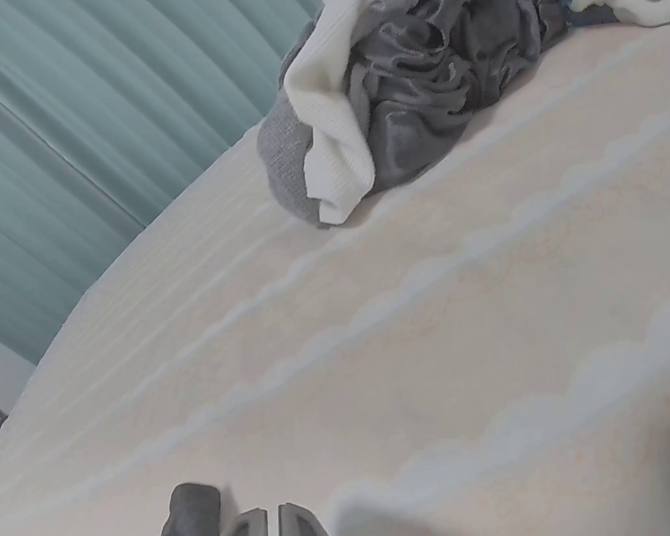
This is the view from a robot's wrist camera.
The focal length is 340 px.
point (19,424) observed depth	52 cm
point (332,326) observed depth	16 cm
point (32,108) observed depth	112 cm
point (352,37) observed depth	20 cm
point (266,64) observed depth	130 cm
